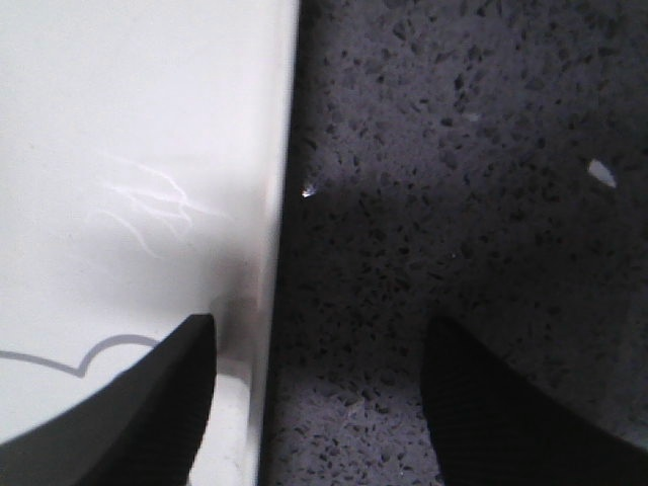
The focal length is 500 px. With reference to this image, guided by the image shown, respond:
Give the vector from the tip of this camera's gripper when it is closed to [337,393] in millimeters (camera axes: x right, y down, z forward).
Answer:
(4, 14, 14)

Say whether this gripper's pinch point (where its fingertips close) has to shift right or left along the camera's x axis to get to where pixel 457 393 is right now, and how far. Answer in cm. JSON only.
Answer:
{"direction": "right", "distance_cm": 2.6}

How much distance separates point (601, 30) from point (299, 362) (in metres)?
0.103

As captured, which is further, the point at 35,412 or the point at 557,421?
the point at 35,412

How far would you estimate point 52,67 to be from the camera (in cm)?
12.3

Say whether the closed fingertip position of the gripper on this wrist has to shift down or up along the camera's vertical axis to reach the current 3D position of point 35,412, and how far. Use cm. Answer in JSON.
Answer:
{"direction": "down", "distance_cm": 2.6}

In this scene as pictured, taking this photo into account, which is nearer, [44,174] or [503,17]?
[503,17]

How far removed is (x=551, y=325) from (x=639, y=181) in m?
0.038

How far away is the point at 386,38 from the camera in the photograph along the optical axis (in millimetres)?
110

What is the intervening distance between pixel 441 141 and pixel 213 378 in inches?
2.90

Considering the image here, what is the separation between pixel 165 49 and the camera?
11.8cm

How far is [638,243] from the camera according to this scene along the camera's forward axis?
113mm

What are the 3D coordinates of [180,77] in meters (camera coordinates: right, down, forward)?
(-0.034, -0.036, 0.119)

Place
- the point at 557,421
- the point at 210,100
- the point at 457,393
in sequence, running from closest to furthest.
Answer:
the point at 557,421
the point at 457,393
the point at 210,100

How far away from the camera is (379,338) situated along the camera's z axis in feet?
0.422

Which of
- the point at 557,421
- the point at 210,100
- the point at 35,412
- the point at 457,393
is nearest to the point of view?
the point at 557,421

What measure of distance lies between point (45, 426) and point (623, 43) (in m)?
0.123

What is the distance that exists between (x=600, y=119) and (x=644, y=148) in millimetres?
11

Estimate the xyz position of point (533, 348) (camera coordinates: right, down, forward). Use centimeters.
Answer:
(5.2, 3.0, 12.4)

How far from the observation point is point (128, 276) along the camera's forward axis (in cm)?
13.6

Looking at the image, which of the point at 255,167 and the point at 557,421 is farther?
the point at 255,167

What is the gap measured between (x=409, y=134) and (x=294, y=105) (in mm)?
27

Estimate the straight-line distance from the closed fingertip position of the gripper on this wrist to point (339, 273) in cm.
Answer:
2.0

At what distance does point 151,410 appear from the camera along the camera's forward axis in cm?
7.6

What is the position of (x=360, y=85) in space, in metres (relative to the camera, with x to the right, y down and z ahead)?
(0.009, -0.032, 0.113)

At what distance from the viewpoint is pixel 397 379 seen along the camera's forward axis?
131mm

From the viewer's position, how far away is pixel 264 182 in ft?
0.395
